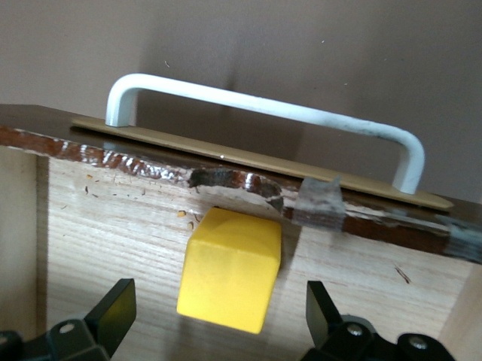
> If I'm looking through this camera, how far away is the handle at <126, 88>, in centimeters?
The handle at <126, 88> lies at roughly 15.2cm from the camera.
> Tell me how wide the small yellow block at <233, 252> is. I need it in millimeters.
From the image, the width of the small yellow block at <233, 252> is estimated at 49mm.
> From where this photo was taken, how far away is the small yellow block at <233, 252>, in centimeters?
Along the camera's viewing axis, the small yellow block at <233, 252> is 15.0cm out.
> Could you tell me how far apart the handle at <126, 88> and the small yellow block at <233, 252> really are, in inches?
The distance separating the handle at <126, 88> and the small yellow block at <233, 252> is roughly 4.0in.
